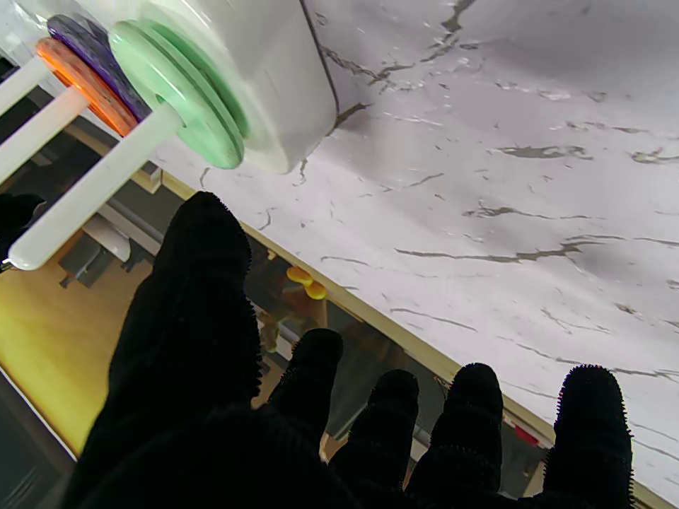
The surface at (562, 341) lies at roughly 20 centimetres from the camera.
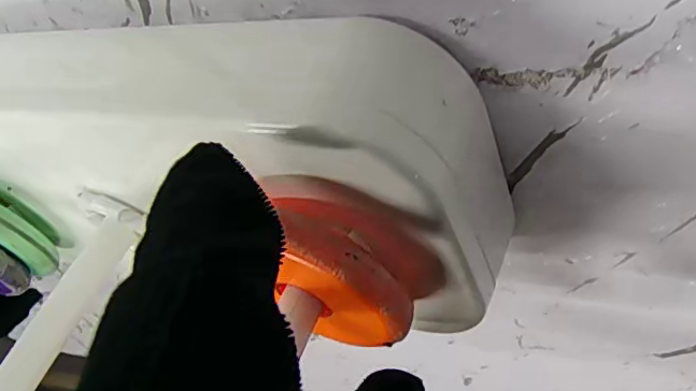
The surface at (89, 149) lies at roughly 16 centimetres from the camera.
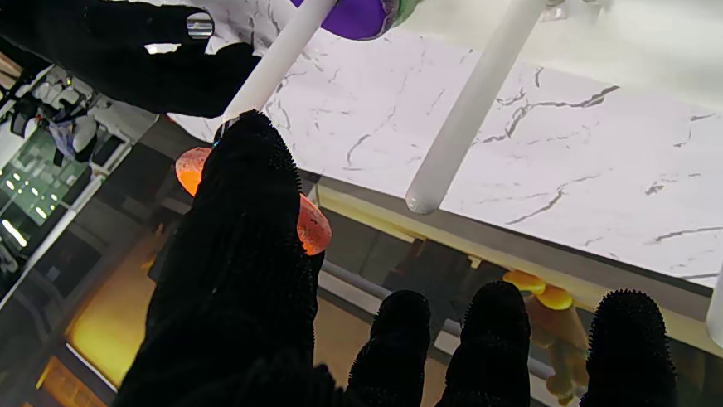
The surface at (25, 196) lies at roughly 443 centimetres from the camera.
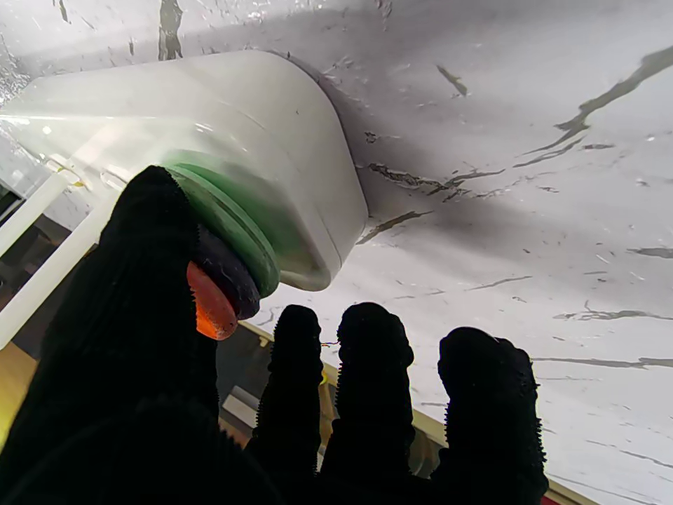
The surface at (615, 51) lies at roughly 8 centimetres from the camera.
